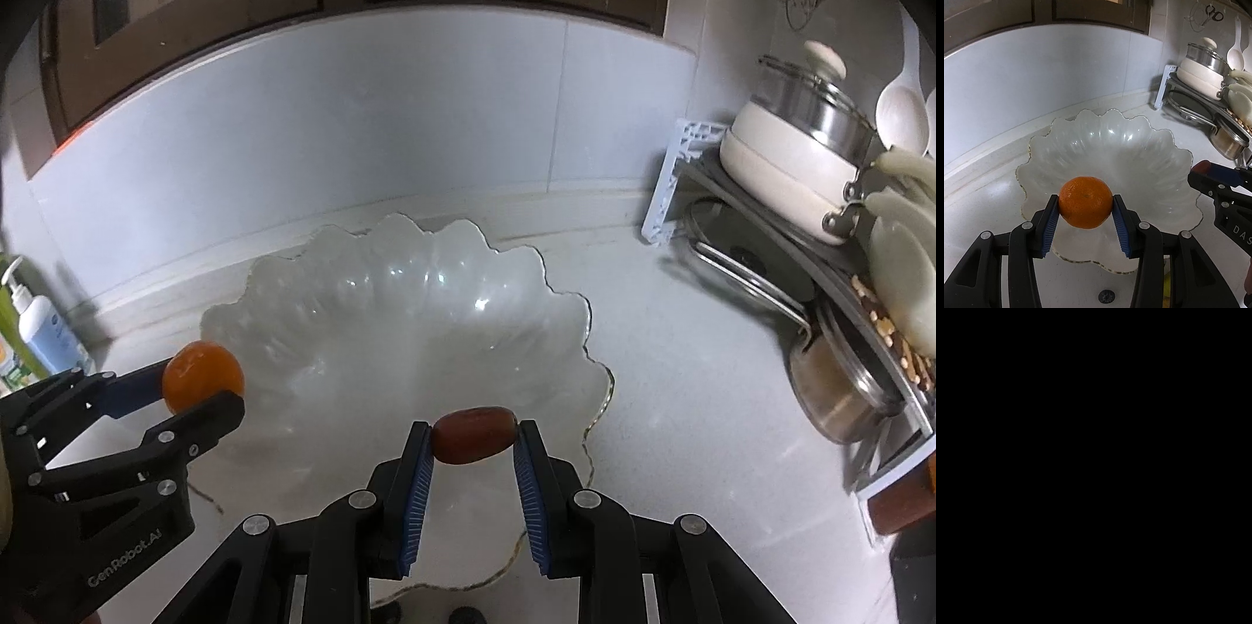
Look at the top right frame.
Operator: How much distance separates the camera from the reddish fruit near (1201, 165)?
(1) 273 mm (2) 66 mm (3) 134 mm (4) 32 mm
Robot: 3
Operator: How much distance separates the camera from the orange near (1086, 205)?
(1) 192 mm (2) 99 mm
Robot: 2
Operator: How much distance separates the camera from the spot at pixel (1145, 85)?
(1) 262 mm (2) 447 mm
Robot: 2
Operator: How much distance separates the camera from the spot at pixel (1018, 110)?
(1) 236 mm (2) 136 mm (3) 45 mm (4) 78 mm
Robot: 1
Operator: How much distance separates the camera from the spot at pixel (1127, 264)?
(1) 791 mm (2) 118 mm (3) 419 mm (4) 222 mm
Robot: 2
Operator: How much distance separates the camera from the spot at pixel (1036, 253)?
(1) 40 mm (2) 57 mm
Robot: 2
